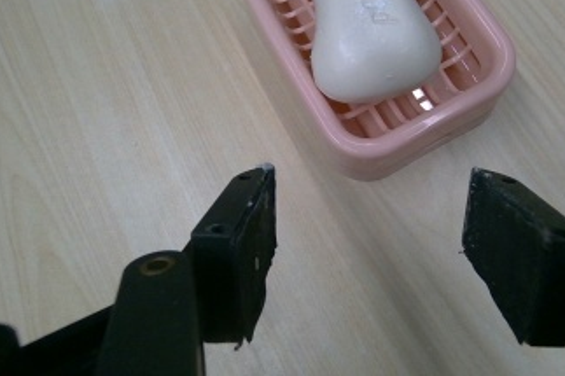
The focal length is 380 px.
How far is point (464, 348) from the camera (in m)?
0.156
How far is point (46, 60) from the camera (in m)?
0.205
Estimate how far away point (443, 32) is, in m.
0.174
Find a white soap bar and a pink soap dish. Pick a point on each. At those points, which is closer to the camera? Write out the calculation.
White soap bar: at (376, 55), depth ≈ 14.0 cm
Pink soap dish: at (480, 65), depth ≈ 16.6 cm
Comparison: 14.0 < 16.6
Closer: white soap bar
